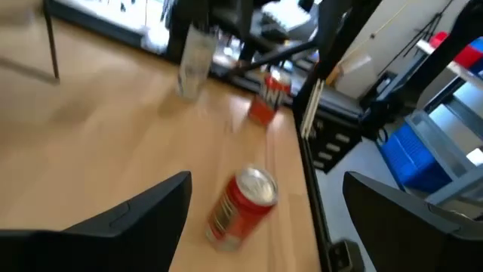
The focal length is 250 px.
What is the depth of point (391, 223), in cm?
7.3
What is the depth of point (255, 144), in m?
0.53
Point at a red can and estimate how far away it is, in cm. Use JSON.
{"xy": [241, 208], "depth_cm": 27.3}
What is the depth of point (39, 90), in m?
0.41
